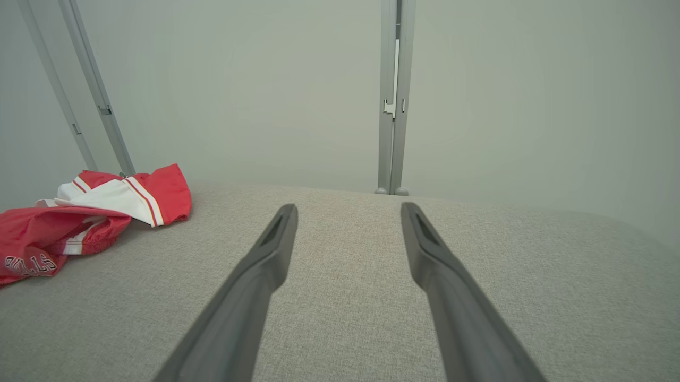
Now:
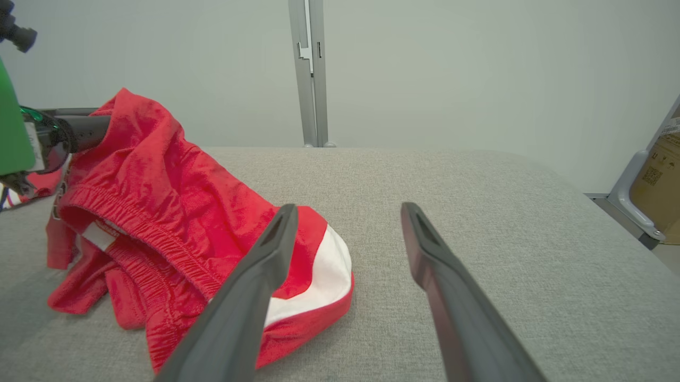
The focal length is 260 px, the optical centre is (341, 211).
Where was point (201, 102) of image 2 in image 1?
[291, 146]
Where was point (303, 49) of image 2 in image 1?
[387, 104]
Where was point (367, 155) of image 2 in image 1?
[458, 209]
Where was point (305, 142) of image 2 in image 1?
[378, 188]
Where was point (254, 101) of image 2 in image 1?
[337, 147]
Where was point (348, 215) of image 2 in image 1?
hidden
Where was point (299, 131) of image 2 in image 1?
[374, 180]
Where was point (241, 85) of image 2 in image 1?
[329, 133]
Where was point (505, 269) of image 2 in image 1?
[626, 346]
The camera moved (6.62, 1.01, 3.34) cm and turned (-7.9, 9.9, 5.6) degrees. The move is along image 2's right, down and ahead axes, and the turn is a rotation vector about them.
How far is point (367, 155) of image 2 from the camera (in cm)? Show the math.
In image 1: (458, 209)
Lens distortion: small
Corrected for the turn = (458, 209) rotated by (7.9, -9.9, -5.6) degrees = (406, 165)
Parallax in x = 406 - 367 = 39 px
Pixels from centre = 406 - 341 = 65 px
Depth = (focal length × move right - pixels from centre × move ahead) / parallax = (260 × 6.62 - 65 × 3.34) / 39 = (1721.2 - 217.1) / 39 = 1504.1 / 39 = 38.6 cm
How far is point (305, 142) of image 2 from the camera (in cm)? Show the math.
In image 1: (378, 188)
Lens distortion: small
Corrected for the turn = (378, 188) rotated by (7.9, -9.9, -5.6) degrees = (329, 150)
Parallax in x = 329 - 305 = 24 px
Pixels from centre = 329 - 341 = -12 px
Depth = (focal length × move right - pixels from centre × move ahead) / parallax = (260 × 6.62 - (-12) × 3.34) / 24 = (1721.2 - (-40.08)) / 24 = 1761.28 / 24 = 73.4 cm
